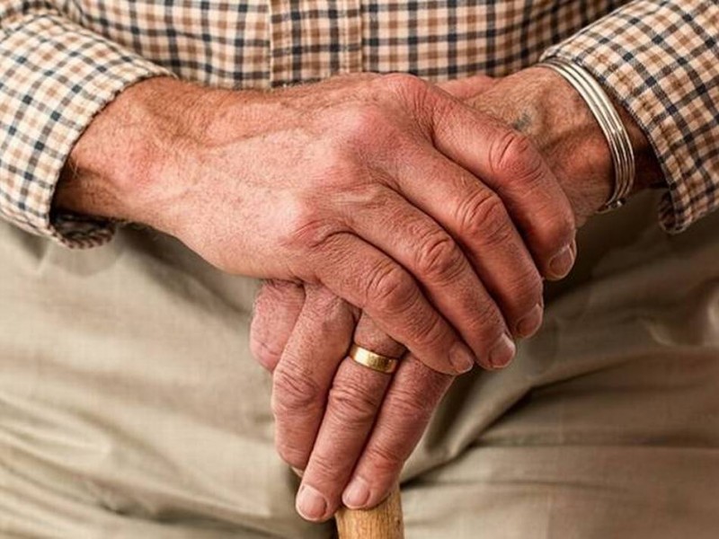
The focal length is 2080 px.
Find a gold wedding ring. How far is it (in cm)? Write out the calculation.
Location: (373, 359)
Opposite edges: (350, 351), (396, 368)
Apparent size = sqrt((396 - 350)**2 + (368 - 351)**2) = 49 px
Real size ~ 2.1 cm
Depth = focal length * real size / apparent size = 2080 * 2.1 / 49 = 89.1 cm
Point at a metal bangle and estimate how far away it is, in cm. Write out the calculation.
Location: (606, 126)
Opposite edges: (564, 59), (631, 190)
Apparent size = sqrt((631 - 564)**2 + (190 - 59)**2) = 147 px
Real size ~ 6.4 cm
Depth = focal length * real size / apparent size = 2080 * 6.4 / 147 = 90.6 cm
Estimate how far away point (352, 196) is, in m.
0.839
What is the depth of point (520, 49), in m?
0.956
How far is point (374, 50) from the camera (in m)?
0.945
